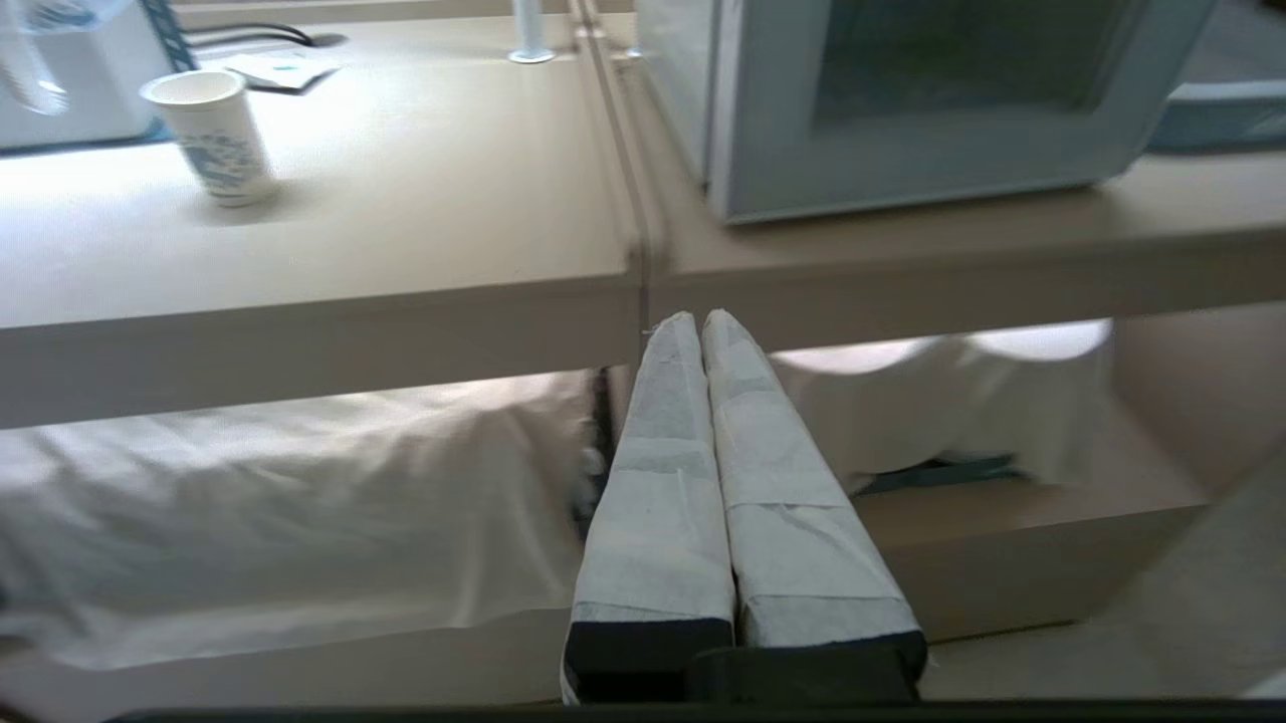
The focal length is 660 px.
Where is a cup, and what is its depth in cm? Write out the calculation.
Location: (198, 98)
Opposite edges: (185, 154), (248, 111)
Span in pixels = √((248 - 185)² + (154 - 111)²) = 76 px
Actual span ≈ 6.2 cm
Distance = focal length · actual span / span in pixels = 660 · 6.2 / 76 = 53.8 cm
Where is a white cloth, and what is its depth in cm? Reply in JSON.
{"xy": [274, 525], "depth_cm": 78.9}
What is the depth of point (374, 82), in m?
0.78
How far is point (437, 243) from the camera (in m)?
0.52
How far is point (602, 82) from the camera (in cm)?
74.6
